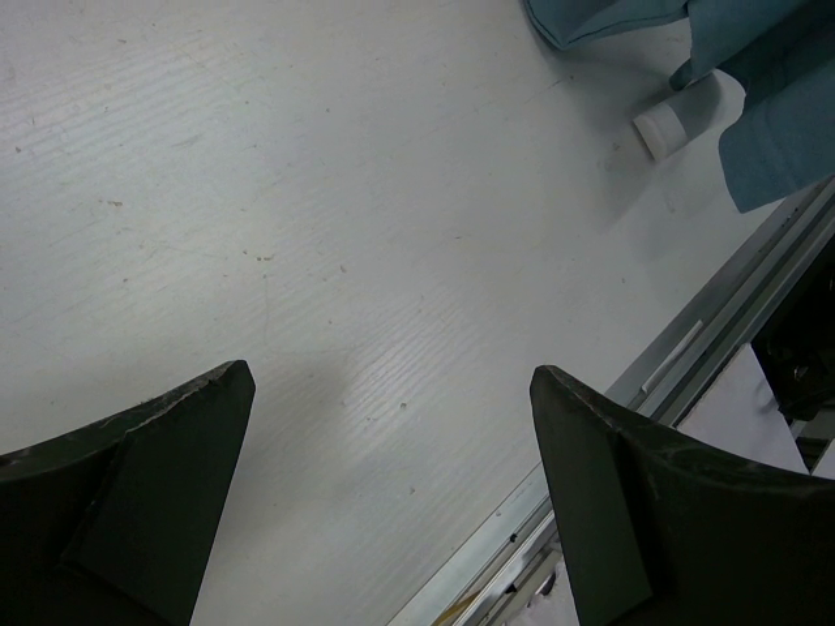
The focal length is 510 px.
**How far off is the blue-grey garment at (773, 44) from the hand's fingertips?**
28.4 centimetres

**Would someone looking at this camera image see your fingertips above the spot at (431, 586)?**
yes

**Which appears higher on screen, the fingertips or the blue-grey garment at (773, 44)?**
the blue-grey garment at (773, 44)

